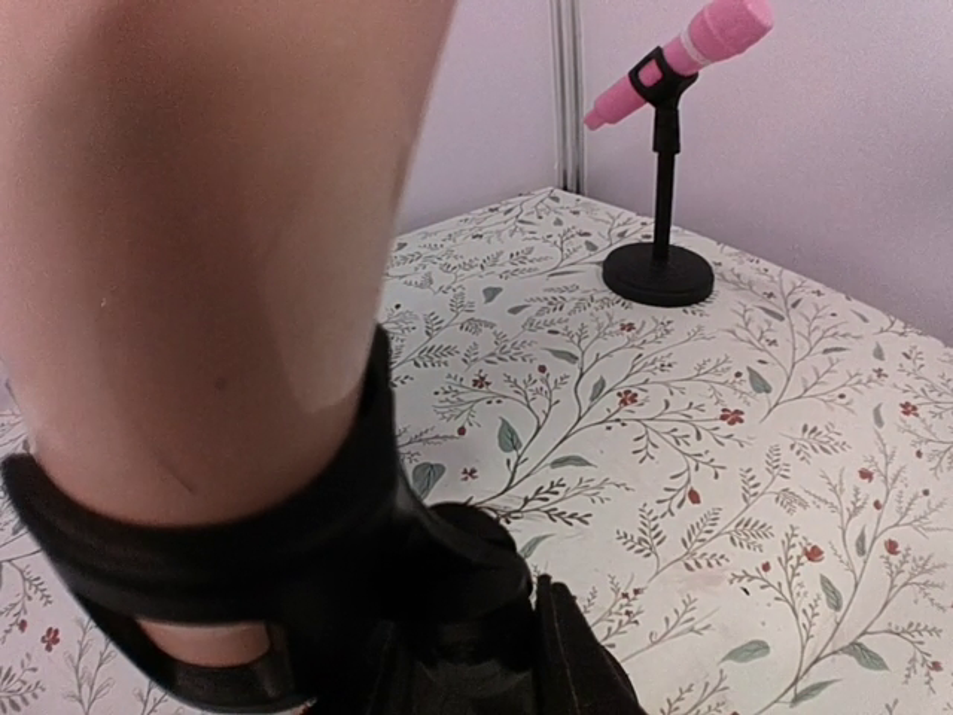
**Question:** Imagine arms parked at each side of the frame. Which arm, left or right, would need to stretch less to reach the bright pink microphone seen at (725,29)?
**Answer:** right

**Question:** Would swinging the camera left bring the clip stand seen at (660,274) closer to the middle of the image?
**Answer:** no

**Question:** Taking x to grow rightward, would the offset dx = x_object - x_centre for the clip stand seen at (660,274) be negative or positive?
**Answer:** positive

